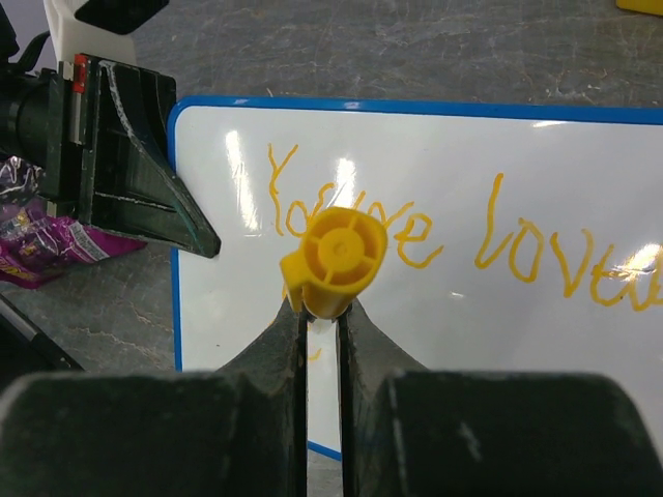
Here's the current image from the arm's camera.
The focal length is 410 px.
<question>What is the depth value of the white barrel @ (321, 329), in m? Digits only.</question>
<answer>0.236</answer>
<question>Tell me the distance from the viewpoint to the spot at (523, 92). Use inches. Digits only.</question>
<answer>13.7</answer>
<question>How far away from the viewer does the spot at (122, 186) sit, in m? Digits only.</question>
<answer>0.255</answer>
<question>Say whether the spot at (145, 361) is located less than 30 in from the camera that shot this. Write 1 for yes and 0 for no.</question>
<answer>1</answer>
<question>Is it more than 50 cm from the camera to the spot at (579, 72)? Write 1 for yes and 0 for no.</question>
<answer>0</answer>
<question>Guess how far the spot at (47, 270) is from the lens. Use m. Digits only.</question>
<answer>0.383</answer>
